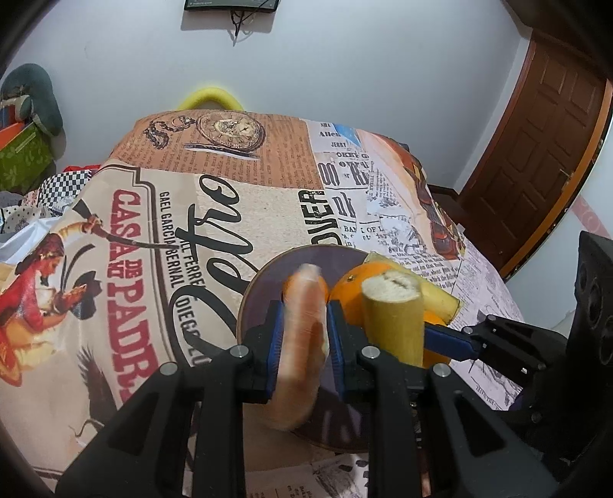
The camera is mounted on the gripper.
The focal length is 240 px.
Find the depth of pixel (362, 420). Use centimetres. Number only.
14
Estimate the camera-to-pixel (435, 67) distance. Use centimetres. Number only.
97
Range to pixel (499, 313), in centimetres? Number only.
26
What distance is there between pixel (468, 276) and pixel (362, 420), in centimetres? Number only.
26
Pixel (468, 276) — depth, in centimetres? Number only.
29
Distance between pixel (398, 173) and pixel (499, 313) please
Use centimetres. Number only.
30
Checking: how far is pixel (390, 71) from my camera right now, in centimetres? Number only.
97
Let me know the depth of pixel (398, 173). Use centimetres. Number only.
39
